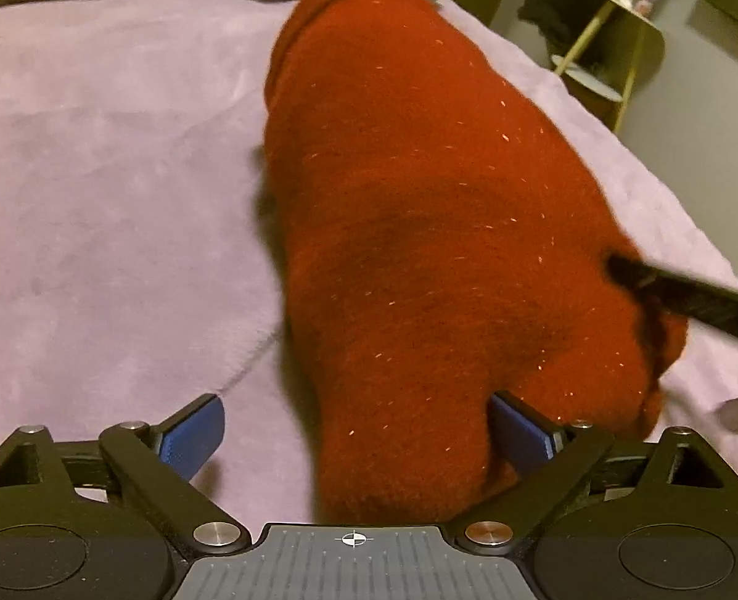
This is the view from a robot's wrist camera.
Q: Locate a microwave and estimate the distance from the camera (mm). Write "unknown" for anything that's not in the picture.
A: unknown
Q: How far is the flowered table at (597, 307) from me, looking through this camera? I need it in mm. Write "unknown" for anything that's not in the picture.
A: unknown
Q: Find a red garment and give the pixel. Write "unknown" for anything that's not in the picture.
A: (430, 226)
